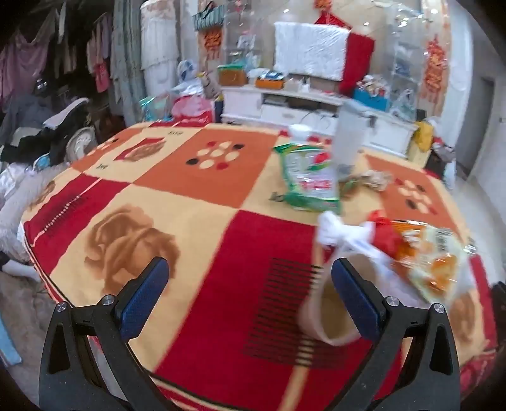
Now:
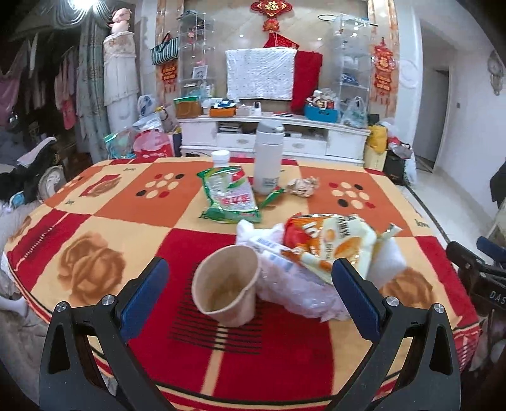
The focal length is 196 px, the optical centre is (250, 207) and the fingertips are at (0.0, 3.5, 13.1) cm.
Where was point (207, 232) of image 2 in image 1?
[281, 218]
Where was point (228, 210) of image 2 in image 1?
[308, 196]
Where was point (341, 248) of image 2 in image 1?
[437, 263]
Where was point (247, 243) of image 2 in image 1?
[340, 242]
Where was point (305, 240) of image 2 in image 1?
[400, 247]
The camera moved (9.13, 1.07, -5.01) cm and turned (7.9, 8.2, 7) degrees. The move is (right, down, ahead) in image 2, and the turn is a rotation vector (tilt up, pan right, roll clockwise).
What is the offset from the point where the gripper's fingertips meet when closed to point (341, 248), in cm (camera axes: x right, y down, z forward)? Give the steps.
Same point in image 1: (437, 263)
Lens distortion: too large to triangulate
Depth by eye ≈ 20.1 cm
Right of the camera ≈ 10.3 cm
Down from the camera ≈ 4.6 cm
Offset = (right, down, depth) - fingertips = (10.3, 4.6, 20.1) - (0.0, 3.5, 13.1) = (10.3, 1.1, 7.0) cm
Between the fingers? no
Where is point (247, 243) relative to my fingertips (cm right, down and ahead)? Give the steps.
Same point in image 1: (340, 242)
Lens distortion: too large to triangulate
Depth by eye ≈ 28.0 cm
Right of the camera ≈ -0.4 cm
Down from the camera ≈ 5.3 cm
Offset = (right, down, depth) - fingertips = (-0.4, 5.3, 28.0) - (0.0, 3.5, 13.1) = (-0.4, 1.8, 14.9) cm
Between the fingers? no
